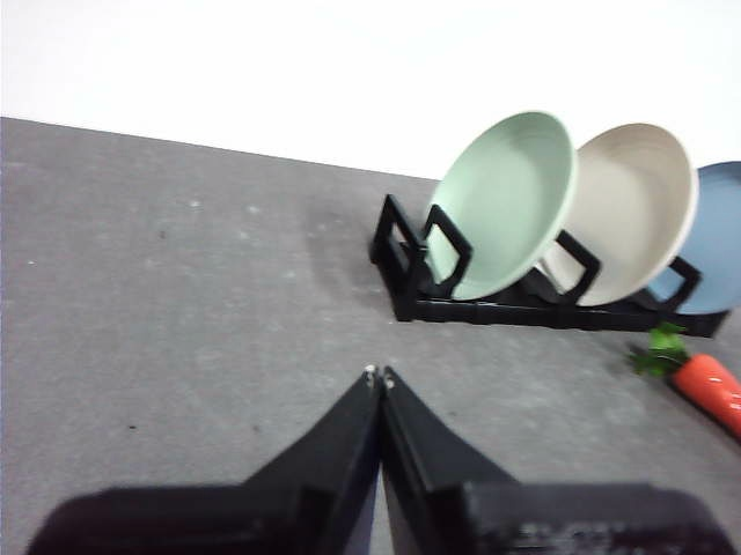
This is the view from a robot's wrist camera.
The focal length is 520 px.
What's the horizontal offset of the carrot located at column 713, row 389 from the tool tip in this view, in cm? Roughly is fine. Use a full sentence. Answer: The side offset from the fingertips to the carrot located at column 713, row 389 works out to 29 centimeters to the right.
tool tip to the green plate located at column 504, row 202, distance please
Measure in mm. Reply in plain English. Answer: Straight-line range from the fingertips to the green plate located at column 504, row 202: 436 millimeters.
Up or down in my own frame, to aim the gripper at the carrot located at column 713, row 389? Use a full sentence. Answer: For pointing at the carrot located at column 713, row 389, the required vertical shift in the tool frame is down.
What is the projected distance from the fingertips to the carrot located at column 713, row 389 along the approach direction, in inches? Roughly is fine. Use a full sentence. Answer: Along the gripper's pointing direction, the carrot located at column 713, row 389 lies ahead of the fingertips by 11 inches.
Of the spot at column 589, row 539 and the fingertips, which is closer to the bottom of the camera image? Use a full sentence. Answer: The spot at column 589, row 539 is nearer the bottom of the camera image than the fingertips.
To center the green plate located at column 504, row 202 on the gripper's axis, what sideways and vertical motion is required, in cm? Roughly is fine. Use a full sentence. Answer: The alignment correction needed for the green plate located at column 504, row 202 in the gripper's own frame is 13 centimeters to the right and 4 centimeters down.
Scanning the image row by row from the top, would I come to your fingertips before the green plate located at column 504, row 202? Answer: No.
